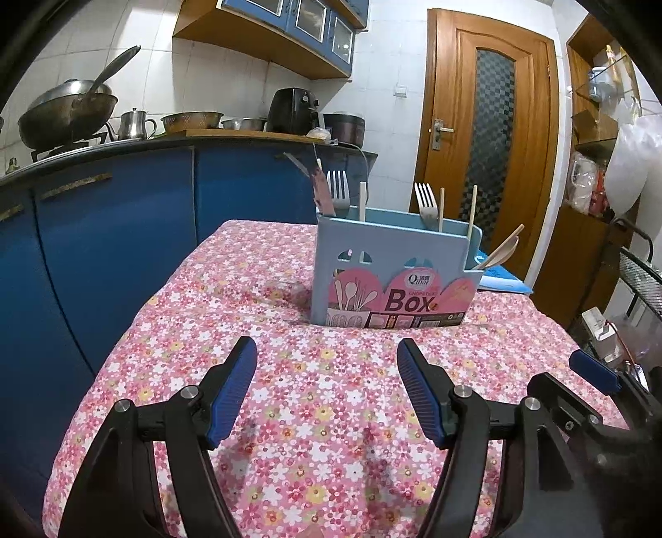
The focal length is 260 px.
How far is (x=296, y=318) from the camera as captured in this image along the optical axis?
270 millimetres

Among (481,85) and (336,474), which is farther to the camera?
(481,85)

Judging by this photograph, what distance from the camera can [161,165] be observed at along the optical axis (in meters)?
0.41

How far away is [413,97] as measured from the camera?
122.0 centimetres

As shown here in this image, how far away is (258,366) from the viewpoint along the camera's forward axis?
19.5cm

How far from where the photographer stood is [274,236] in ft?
1.56

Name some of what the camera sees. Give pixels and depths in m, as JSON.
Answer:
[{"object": "tablecloth", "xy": [323, 414], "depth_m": 0.161}, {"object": "door", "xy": [488, 137], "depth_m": 1.078}]

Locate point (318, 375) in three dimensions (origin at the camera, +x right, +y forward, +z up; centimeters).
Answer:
(-0.9, 19.4, -8.0)

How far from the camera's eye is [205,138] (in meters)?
0.47

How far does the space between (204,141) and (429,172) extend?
1.19 metres

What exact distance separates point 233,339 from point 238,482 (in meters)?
0.13

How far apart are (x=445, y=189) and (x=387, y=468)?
1455 mm

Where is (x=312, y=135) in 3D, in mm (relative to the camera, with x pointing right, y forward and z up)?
(-71, 920, 573)

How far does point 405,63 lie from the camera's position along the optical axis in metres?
1.13

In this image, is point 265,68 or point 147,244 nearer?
point 147,244

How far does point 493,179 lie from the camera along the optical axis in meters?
1.17

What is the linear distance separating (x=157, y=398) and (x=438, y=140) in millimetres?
1525

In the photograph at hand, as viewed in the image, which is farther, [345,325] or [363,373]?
[345,325]
